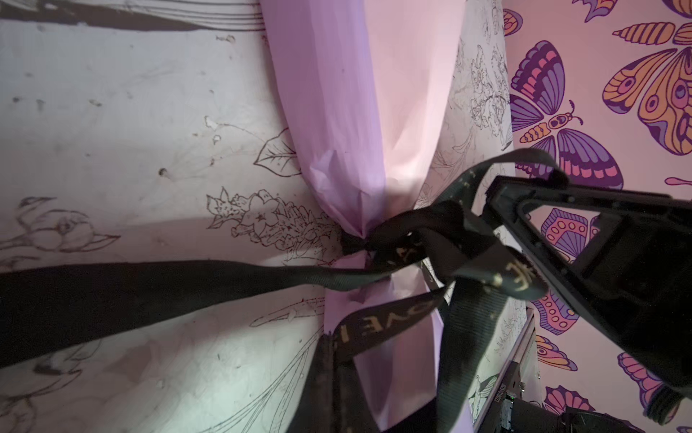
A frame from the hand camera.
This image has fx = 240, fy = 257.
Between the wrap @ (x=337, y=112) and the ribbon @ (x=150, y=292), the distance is 4.0 inches.
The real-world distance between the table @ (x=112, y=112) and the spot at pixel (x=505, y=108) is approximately 24.3 inches.
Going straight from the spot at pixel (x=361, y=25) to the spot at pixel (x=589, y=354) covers 30.2 inches.
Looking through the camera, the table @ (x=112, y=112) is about 3.5 inches away.
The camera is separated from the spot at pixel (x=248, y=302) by 4.7 inches.
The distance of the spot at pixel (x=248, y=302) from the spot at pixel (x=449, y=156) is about 10.8 inches.
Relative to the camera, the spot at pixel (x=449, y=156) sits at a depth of 11.6 inches.
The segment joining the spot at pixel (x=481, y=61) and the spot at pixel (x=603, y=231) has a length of 15.1 inches.
